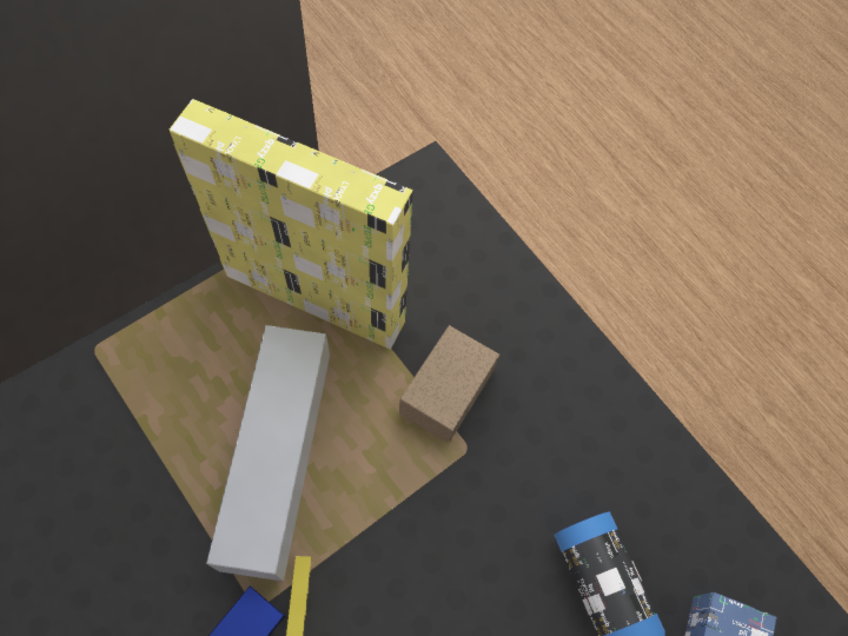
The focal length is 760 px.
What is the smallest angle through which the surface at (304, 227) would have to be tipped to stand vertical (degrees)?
0

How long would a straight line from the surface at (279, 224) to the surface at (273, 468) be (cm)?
19.7

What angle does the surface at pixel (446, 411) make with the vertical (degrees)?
90

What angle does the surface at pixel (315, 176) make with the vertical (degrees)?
90

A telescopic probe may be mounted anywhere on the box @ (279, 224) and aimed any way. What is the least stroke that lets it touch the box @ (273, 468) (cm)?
3.0

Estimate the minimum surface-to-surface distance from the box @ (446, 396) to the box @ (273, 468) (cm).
7.3

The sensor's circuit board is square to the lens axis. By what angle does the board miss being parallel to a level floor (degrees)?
25

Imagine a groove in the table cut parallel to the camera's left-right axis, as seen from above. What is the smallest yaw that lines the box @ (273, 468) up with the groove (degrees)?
82

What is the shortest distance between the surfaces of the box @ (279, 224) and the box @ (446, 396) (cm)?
4.0

